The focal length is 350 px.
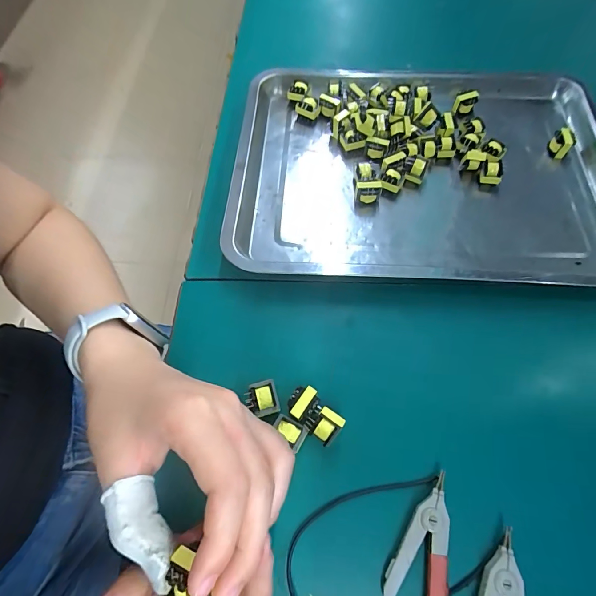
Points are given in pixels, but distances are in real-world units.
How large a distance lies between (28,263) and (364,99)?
370mm

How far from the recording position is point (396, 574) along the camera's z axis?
0.711 feet

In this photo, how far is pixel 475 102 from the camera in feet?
1.307

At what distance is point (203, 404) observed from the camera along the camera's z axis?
173 millimetres

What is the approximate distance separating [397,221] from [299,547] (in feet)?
0.954

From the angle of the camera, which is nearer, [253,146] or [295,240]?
[295,240]

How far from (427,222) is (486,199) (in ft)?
0.258

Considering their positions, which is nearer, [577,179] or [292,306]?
[292,306]

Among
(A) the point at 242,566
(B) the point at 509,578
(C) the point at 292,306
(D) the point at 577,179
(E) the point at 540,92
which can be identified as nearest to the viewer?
(A) the point at 242,566

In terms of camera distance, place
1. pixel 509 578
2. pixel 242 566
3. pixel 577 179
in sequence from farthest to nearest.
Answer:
pixel 577 179 > pixel 509 578 > pixel 242 566

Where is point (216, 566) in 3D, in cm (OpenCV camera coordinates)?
(-3.3, 11.1, 14.0)

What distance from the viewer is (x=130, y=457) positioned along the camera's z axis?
17.3 centimetres

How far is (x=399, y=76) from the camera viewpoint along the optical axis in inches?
16.45

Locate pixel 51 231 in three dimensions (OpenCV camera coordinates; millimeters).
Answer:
(-203, -55, 308)

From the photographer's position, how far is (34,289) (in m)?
0.294

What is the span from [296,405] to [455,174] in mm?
303

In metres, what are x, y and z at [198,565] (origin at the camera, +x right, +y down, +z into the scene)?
(-0.040, 0.109, 0.139)

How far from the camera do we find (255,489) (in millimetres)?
160

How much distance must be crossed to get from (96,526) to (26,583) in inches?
2.38

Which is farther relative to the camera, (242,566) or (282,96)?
(282,96)

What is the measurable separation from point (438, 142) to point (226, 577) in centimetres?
40.6

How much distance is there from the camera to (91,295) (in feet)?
0.964

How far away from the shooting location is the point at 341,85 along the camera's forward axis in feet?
1.378
